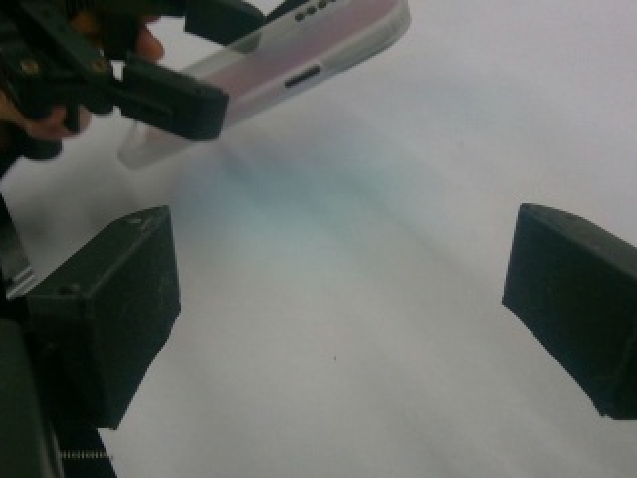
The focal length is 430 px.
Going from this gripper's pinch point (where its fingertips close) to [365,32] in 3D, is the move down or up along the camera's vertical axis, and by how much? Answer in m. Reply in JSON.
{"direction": "up", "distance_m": 0.080}

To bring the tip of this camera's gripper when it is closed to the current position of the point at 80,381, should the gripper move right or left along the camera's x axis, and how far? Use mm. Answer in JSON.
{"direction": "left", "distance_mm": 44}

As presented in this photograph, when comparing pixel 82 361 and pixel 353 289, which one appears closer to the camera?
pixel 82 361

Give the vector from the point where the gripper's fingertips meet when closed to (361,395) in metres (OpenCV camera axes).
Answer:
(0.012, 0.062, 0.078)

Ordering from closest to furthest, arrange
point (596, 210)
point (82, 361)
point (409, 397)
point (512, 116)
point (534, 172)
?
1. point (82, 361)
2. point (409, 397)
3. point (596, 210)
4. point (534, 172)
5. point (512, 116)

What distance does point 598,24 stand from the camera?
10.53 inches

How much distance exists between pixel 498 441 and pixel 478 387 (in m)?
0.02

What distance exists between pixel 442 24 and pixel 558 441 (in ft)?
0.89

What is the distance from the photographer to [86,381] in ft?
0.22

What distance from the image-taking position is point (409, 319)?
0.20m

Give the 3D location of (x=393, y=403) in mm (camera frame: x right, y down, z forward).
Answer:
(32, 70, 185)

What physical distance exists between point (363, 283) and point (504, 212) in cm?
7.9

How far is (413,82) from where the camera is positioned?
28.6 cm

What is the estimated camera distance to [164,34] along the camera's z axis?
0.41m

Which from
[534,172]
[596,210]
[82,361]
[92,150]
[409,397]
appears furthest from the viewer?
[92,150]

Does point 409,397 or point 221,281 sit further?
point 221,281

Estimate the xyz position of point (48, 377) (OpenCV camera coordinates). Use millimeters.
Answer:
(-41, 21, 64)

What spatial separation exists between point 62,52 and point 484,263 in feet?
0.65

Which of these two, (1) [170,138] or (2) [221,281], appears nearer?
(1) [170,138]

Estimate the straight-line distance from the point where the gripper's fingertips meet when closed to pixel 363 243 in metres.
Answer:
0.12

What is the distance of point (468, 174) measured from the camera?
0.774ft

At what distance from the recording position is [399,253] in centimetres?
22.2

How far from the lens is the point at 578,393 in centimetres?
16.8

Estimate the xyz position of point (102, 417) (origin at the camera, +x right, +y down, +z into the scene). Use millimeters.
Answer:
(-35, 29, 68)

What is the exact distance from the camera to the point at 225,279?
0.798ft

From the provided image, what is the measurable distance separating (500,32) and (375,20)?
0.18 meters

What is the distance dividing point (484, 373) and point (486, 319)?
2.4 centimetres
